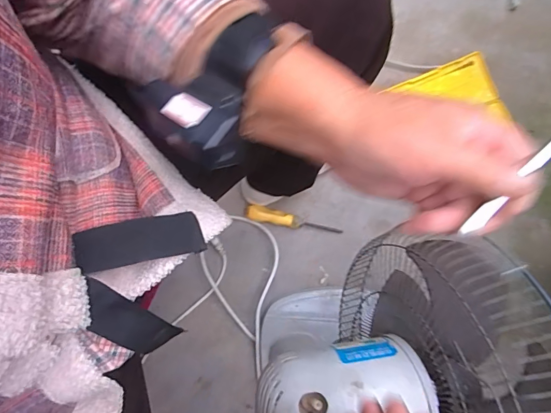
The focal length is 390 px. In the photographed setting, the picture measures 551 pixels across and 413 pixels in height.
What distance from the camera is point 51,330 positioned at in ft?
0.709

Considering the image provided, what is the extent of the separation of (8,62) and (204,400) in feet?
2.100

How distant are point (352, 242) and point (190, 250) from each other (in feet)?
1.567

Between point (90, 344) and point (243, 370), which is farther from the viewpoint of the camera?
point (243, 370)

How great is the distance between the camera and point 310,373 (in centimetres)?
32.8

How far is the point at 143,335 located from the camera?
30.8 centimetres

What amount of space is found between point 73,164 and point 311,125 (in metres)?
0.181

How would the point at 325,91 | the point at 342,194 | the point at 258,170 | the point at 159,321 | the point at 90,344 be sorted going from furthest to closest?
the point at 342,194 → the point at 258,170 → the point at 159,321 → the point at 90,344 → the point at 325,91

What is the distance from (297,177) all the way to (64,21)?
1.438 ft

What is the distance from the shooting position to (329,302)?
0.672 m

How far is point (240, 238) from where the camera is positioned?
750mm

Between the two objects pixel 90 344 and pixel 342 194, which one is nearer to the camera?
pixel 90 344

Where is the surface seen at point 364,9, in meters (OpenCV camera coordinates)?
(0.081, -0.178, 0.360)

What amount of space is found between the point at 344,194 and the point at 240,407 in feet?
1.392

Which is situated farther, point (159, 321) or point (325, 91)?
point (159, 321)

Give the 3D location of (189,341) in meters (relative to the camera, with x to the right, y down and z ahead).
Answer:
(-0.151, 0.241, 0.694)

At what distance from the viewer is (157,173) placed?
1.046 feet

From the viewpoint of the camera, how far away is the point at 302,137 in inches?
9.90

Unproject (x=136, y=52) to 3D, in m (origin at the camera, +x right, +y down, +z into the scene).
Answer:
(-0.090, -0.100, 0.264)

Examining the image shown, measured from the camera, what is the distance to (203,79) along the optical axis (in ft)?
0.833

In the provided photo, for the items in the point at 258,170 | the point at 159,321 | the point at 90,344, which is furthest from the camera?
the point at 258,170

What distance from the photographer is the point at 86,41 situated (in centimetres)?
28.3

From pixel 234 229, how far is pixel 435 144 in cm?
57.3
